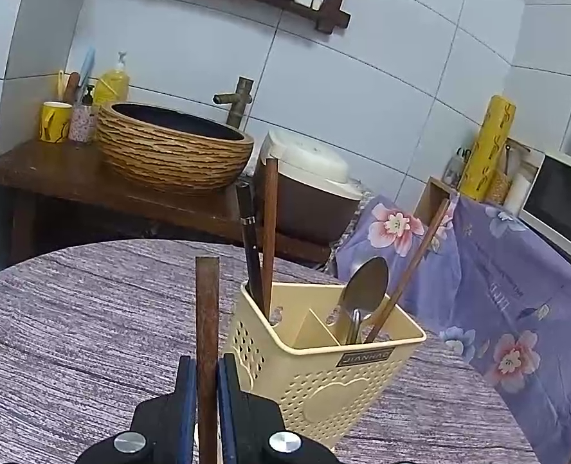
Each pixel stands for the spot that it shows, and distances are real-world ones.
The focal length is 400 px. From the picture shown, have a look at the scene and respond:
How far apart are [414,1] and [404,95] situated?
1.119ft

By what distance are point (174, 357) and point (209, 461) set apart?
0.292 m

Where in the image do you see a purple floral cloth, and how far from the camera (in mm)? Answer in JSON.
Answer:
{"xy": [528, 322], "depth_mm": 801}

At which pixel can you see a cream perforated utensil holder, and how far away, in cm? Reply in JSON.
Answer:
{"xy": [319, 368], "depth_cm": 23.4}

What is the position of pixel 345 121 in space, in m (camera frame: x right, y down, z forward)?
(0.206, -0.360, 1.255)

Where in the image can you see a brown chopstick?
(206, 322)

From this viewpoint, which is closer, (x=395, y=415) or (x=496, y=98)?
(x=395, y=415)

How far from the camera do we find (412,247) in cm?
89.6

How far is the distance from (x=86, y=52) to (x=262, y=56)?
1.748 feet

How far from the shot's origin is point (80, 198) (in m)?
0.720

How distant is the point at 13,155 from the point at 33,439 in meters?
0.757

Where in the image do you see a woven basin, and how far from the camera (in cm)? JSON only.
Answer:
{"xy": [175, 143], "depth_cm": 75.3}

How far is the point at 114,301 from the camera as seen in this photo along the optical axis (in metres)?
0.422

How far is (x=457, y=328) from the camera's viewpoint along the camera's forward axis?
1.015m

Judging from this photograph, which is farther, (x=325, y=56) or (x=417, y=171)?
(x=417, y=171)

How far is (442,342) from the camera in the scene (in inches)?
24.10

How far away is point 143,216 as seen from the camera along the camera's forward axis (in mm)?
759

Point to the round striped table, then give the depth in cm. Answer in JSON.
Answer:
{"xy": [53, 349], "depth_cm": 31.7}

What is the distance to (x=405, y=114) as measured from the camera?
1.282 m

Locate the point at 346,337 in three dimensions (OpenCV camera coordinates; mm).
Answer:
(54, 88, 326)

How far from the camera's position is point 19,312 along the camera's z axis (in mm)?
335

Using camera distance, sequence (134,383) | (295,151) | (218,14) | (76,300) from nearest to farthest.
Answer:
(134,383), (76,300), (295,151), (218,14)
